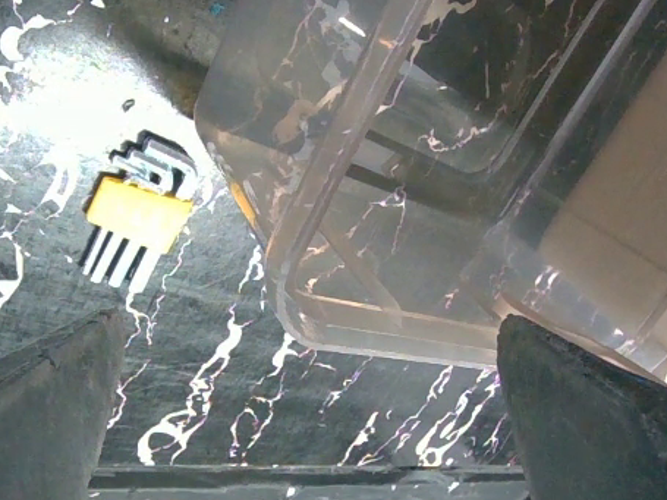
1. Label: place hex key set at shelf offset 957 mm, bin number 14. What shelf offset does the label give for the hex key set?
957 mm
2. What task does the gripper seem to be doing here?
Possibly putting the hex key set into the clear container
3. How far into the scene is the spot at x=157, y=142, counting from the camera?
That's 0.222 m.
4. Say which is more distant from the camera: the spot at pixel x=396, y=156 or the spot at x=502, y=443.
I'd go with the spot at x=502, y=443.
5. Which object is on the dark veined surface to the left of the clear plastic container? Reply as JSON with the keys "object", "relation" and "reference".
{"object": "hex key set", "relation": "left of", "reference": "clear plastic container"}
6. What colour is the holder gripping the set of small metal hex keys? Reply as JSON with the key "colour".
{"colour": "yellow"}
